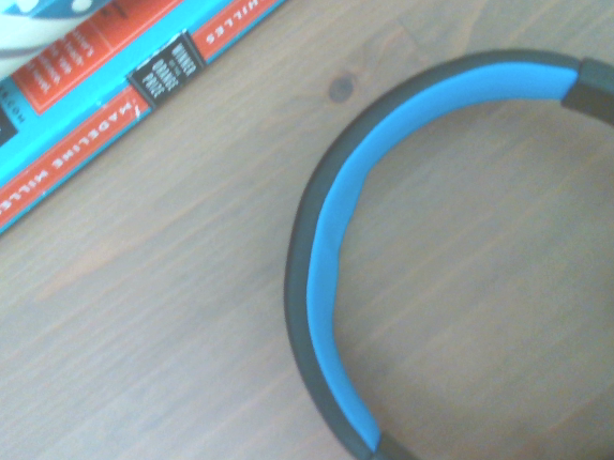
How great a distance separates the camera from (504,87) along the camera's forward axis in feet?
0.61

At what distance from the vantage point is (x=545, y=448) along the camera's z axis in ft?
0.67

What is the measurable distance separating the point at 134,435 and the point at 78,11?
12.8cm

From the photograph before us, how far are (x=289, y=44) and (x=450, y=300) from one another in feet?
0.33

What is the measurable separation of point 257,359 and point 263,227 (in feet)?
0.14

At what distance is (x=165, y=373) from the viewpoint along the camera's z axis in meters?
0.21

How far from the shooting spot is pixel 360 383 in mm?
207

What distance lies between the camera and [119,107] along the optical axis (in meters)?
0.20

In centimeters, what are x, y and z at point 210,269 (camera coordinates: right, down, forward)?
(-3.1, 1.3, 21.0)

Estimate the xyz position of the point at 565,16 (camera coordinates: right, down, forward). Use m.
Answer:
(0.085, -0.070, 0.216)

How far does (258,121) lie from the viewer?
0.21 m

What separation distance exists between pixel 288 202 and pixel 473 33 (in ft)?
0.27

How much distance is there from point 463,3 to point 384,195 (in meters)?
0.07

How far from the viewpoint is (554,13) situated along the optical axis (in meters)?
0.22

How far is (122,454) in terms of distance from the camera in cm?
20.7

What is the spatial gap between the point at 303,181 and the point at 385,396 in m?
0.07

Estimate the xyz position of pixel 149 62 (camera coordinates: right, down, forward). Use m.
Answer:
(-0.046, -0.049, 0.190)

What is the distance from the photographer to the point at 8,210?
0.20 metres
